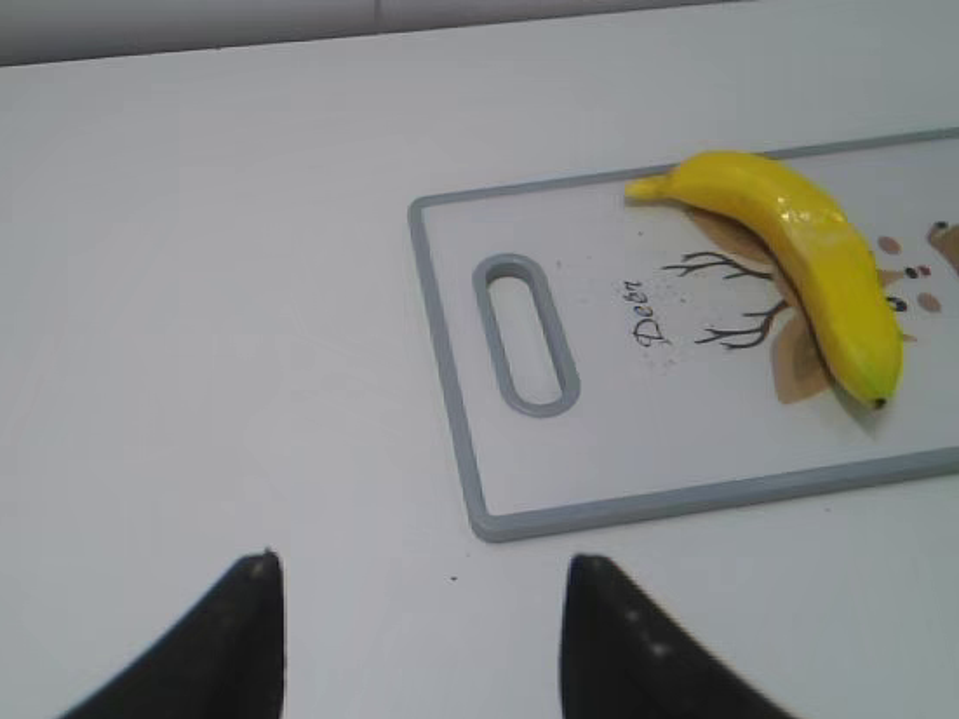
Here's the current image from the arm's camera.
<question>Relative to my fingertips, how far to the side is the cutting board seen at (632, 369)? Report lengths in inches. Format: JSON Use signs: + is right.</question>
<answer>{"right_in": 4.4}</answer>
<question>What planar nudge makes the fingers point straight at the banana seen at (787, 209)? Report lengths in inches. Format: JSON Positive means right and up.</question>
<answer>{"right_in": 7.8, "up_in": 0.1}</answer>
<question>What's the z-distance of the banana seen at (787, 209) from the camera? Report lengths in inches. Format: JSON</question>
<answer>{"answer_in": 18.0}</answer>
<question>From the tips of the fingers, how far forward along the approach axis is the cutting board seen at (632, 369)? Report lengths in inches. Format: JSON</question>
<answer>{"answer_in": 12.3}</answer>
